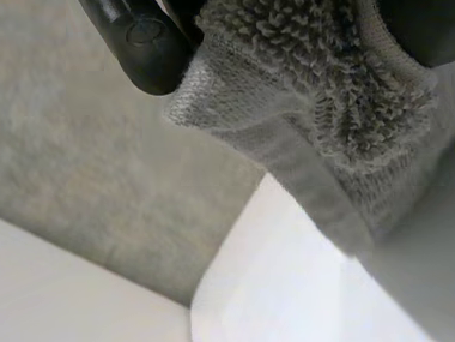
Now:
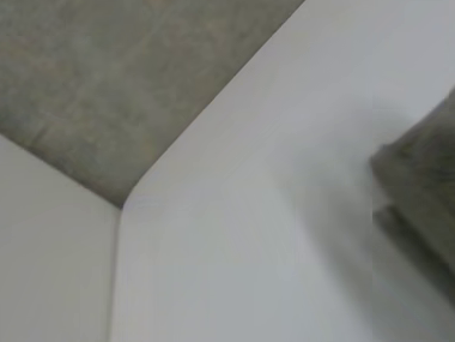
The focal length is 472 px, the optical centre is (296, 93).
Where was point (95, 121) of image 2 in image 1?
[156, 231]
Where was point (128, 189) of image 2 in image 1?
[193, 288]
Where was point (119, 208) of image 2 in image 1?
[187, 307]
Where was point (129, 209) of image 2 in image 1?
[197, 305]
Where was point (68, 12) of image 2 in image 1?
[122, 143]
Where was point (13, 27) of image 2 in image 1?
[80, 163]
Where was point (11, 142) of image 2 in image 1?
[89, 262]
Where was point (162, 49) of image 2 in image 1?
[203, 158]
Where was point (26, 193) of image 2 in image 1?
[108, 305]
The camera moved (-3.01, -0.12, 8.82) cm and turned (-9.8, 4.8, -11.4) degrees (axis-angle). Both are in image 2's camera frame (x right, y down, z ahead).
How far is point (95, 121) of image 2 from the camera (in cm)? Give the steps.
Match in image 1: (156, 231)
Lens distortion: small
With the camera's turn undone = (156, 231) rotated by (9.8, -4.8, 11.4) degrees = (100, 116)
Shift in x = 100 - 95 = 5 px, too small to triangulate
Depth ≈ 60.6 cm
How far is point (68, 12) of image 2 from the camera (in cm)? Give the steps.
Match in image 1: (122, 143)
Lens distortion: small
With the camera's turn undone = (122, 143) rotated by (9.8, -4.8, 11.4) degrees = (77, 22)
Shift in y = 22 - 12 = 10 px
Pixels from centre = 22 - 93 = -71 px
Depth = (focal length · move down - pixels from centre · move ahead) / shift = (472 · (-0.12) - (-71) · 8.82) / 10 = (-56.64 - (-626.22)) / 10 = 569.58 / 10 = 57.0 cm
